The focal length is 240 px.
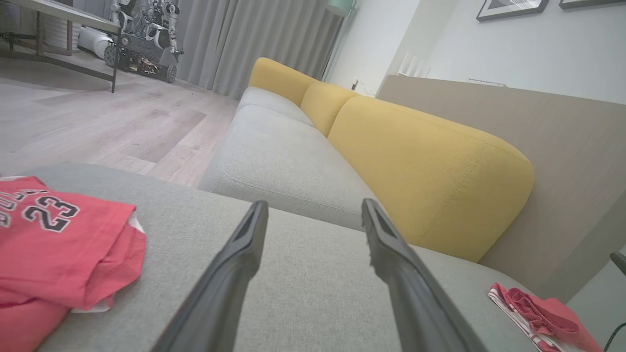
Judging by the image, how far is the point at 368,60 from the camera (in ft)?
7.006

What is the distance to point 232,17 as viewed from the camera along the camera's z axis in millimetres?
2964

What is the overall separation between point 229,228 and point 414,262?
0.988 ft

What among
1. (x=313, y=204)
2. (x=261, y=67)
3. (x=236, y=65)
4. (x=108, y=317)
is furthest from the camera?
(x=236, y=65)

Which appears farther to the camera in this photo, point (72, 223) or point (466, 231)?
point (466, 231)

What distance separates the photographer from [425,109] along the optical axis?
1302 millimetres

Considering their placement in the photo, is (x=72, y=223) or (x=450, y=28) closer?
(x=72, y=223)

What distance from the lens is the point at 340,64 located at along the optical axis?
2848 millimetres

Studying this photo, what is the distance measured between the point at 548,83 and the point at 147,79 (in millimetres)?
3192

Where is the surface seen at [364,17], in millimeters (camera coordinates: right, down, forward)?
(549, -1833, 2535)

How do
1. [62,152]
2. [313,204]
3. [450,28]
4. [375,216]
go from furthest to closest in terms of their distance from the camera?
[450,28], [62,152], [313,204], [375,216]

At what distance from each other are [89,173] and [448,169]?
2.573ft

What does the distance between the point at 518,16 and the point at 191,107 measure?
7.831 feet

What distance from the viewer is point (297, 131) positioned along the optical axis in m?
1.169

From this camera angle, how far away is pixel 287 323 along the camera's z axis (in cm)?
23.4

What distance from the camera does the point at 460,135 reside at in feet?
2.278

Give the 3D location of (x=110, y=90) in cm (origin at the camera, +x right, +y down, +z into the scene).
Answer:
(-151.1, -71.9, 171.8)

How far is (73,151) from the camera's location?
0.927 m

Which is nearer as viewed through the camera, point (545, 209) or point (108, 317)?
point (108, 317)

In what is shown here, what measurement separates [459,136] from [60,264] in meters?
0.837

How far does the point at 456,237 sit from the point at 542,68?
0.969 metres

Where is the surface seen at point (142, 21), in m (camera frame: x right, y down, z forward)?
(-1.884, -1.828, 2.530)

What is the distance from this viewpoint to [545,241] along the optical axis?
66.2cm
